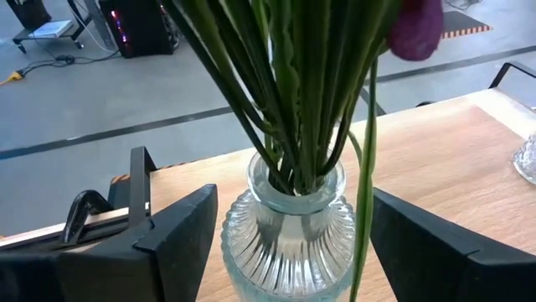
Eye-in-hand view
Which way, up or down in the image, would the small green potted plant at pixel (287, 51) have to slide to end up at the vase at pixel (287, 233)? -> Down.
Should the robot move its gripper left or right to line up with the purple flower at pixel (414, 37)? -> Right.
If the robot picked up the vase at pixel (287, 233) and carried it over to the purple flower at pixel (414, 37), would it move up or down in the image? -> Up.
Keeping the vase at pixel (287, 233) where it is, which way must the purple flower at pixel (414, 37) be moved to reach it, right or left? -> Left.
When the small green potted plant at pixel (287, 51) is moved to the purple flower at pixel (414, 37), does it go right or left in the photo? -> Right.
Is the vase at pixel (287, 233) a place that the small green potted plant at pixel (287, 51) reaches by moving closer to the camera or farther from the camera? -> Farther.
